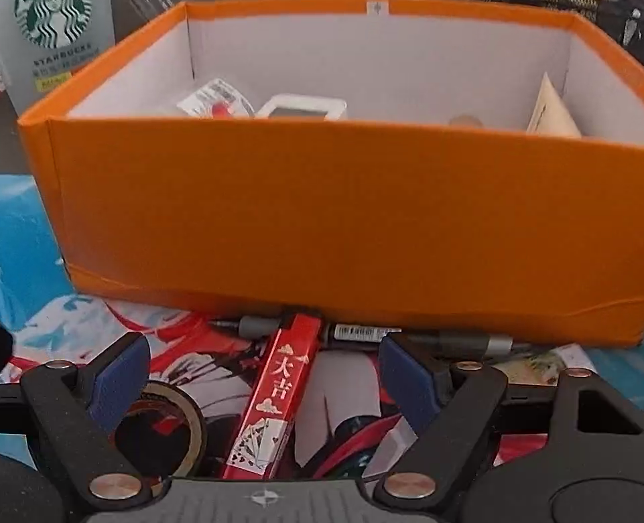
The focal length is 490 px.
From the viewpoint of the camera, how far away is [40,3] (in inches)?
12.63

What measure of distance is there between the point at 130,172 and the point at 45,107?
60mm

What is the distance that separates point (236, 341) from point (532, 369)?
0.131 metres

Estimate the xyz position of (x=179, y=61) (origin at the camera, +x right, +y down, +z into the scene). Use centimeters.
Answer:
(-9.9, -14.2, 32.7)

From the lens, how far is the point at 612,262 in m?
0.174

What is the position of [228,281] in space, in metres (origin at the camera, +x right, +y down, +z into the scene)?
(-0.040, 0.009, 0.210)

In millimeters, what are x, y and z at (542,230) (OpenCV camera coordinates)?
(80, -10, 169)

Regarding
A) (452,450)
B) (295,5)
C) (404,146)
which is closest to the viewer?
(452,450)

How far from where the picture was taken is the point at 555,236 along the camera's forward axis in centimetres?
17.0

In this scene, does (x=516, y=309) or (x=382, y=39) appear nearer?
(x=516, y=309)

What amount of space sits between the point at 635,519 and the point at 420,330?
6.46 inches

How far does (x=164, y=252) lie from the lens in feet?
0.676

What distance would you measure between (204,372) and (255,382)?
0.112ft

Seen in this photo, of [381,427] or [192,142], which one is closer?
[192,142]

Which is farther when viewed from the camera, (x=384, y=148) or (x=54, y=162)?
(x=54, y=162)

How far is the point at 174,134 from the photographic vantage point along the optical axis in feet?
0.549

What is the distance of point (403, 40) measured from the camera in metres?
0.313

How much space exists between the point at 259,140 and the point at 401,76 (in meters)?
0.204

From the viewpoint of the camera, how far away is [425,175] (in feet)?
0.534

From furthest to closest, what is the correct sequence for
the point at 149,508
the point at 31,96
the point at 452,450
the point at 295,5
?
the point at 31,96 > the point at 295,5 > the point at 452,450 > the point at 149,508

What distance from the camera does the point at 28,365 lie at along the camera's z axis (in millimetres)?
208

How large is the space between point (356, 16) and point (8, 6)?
0.934 feet

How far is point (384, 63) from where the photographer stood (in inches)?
12.83
